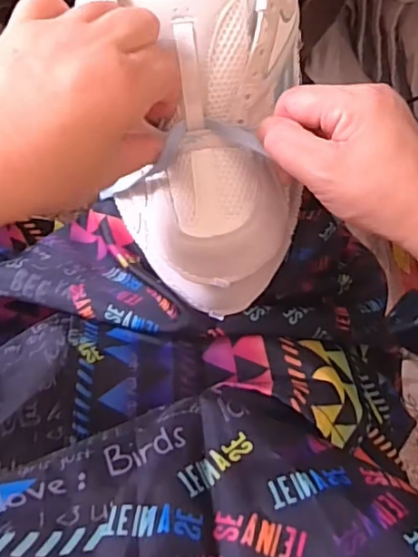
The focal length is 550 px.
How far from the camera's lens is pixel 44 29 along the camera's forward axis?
0.26 m

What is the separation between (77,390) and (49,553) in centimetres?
12.3

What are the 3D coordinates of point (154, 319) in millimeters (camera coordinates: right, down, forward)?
(-35, 27, 372)

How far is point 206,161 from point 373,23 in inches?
19.81

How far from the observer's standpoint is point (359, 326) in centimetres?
39.9

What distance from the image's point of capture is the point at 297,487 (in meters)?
0.24

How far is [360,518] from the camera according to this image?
0.779ft

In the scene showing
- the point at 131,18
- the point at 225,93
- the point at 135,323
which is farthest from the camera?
the point at 135,323

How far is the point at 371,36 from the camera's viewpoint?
71.1 centimetres

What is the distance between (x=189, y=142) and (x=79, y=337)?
14.6 cm

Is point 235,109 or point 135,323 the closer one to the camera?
point 235,109

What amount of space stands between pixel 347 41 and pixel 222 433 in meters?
0.67

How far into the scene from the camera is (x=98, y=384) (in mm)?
342

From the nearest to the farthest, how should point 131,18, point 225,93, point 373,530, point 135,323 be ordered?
1. point 373,530
2. point 131,18
3. point 225,93
4. point 135,323

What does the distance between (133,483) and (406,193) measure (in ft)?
0.62

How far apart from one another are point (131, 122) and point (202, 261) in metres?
0.10

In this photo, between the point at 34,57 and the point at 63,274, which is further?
the point at 63,274

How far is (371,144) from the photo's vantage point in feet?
0.91

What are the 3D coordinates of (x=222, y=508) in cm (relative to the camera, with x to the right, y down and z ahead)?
(0.6, 9.8, 24.4)

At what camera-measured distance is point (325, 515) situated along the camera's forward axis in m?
0.24

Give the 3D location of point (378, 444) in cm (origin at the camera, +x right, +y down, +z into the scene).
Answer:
(11.1, 10.8, 36.1)

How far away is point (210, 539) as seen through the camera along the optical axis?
0.23 meters

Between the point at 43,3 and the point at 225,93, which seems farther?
the point at 225,93
